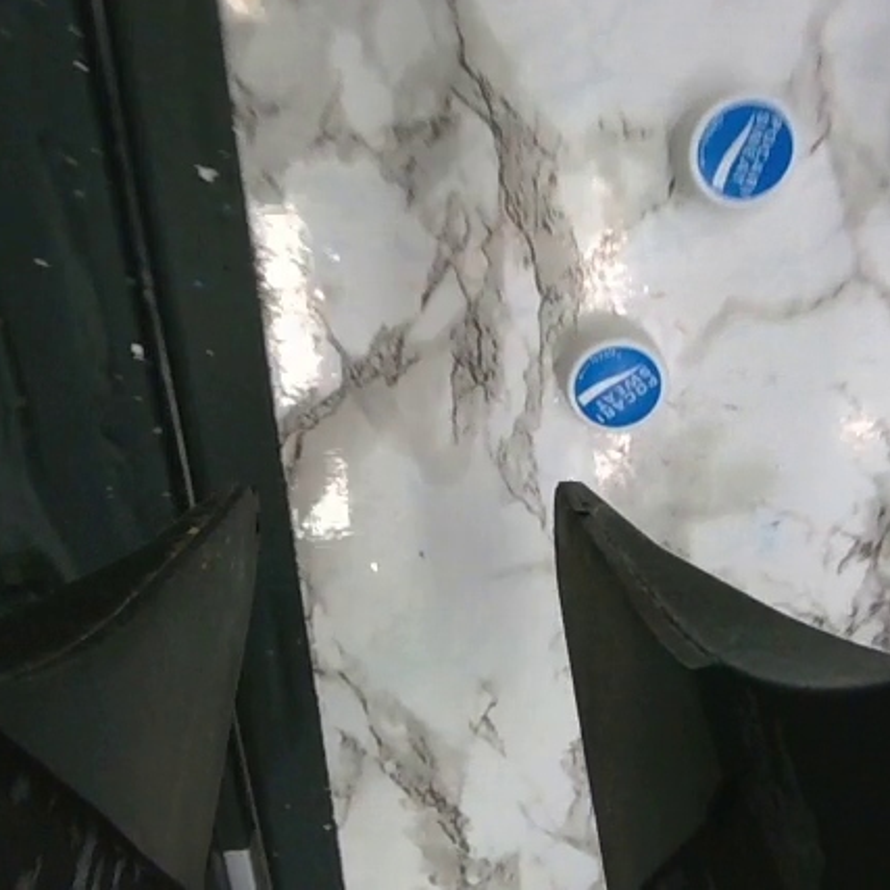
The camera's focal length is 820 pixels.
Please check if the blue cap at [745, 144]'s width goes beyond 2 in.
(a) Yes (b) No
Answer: b
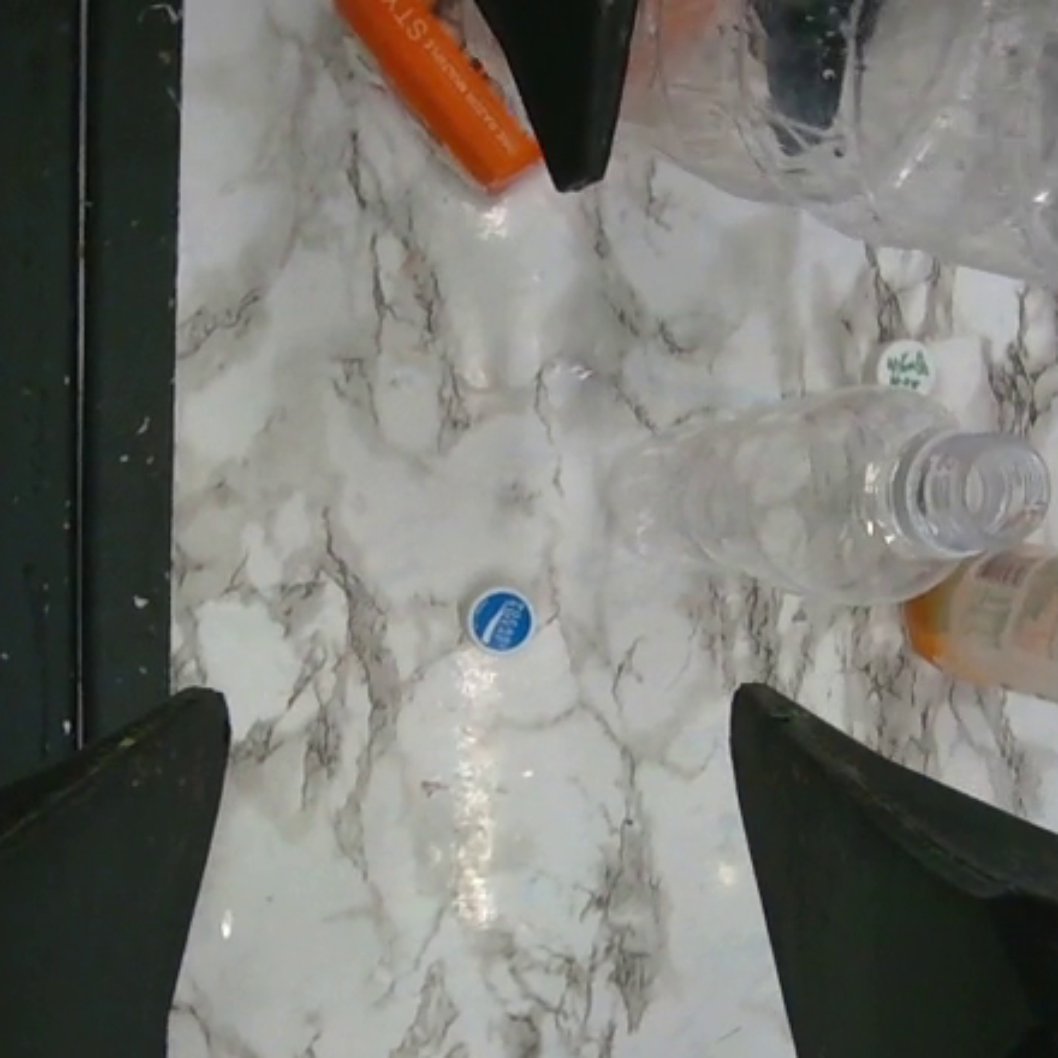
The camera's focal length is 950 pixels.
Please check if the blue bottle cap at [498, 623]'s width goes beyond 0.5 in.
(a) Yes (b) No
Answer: a
